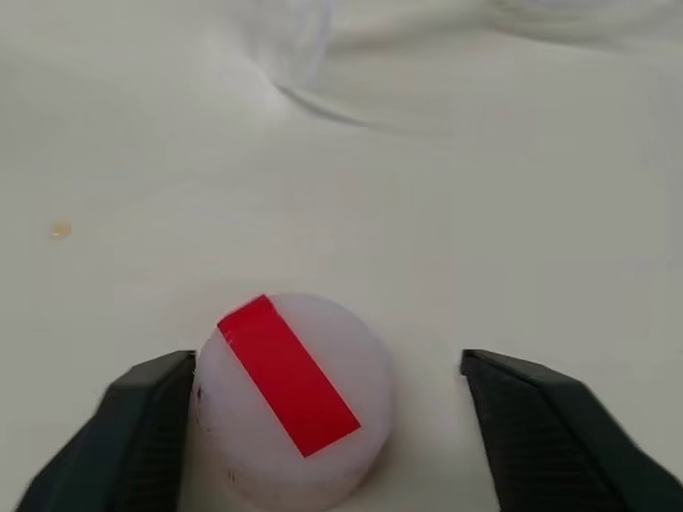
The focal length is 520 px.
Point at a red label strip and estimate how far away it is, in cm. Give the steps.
Pixel: (314, 413)
Endpoints: (242, 306), (333, 442)
Size in the image = √((333 - 242)² + (442 - 306)²) = 164 px
Actual size ≈ 2.9 cm
Depth = focal length × actual size / size in the image = 520 × 2.9 / 164 = 9.2 cm
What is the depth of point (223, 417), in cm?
8.8
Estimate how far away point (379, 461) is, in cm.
9.8
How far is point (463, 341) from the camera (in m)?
0.11
